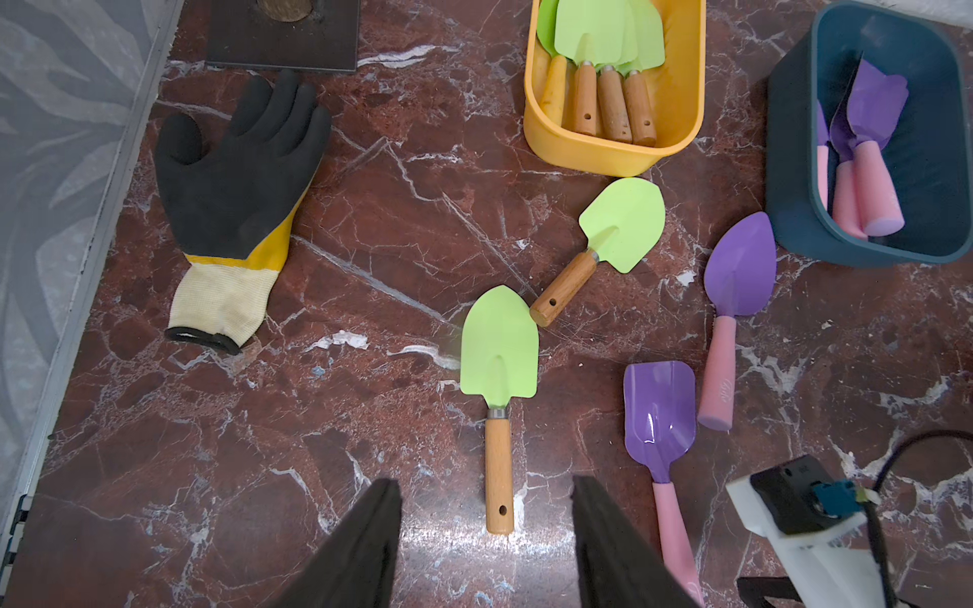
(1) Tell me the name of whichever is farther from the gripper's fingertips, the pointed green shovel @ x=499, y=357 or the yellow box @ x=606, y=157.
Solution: the yellow box
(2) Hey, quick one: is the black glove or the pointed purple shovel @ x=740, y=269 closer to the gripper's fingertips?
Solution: the black glove
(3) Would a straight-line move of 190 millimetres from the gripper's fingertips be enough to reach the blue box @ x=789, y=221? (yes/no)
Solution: no
